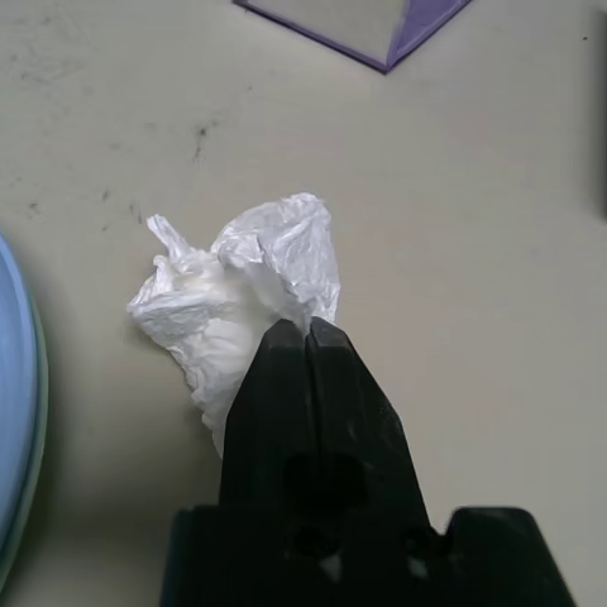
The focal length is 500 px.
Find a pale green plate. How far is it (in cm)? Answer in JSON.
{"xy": [22, 507], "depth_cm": 11.9}
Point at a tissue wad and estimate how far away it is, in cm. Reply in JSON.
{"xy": [240, 285], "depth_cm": 12.6}
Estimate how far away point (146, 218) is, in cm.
18.5
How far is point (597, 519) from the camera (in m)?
0.132
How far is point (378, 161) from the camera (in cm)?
20.1
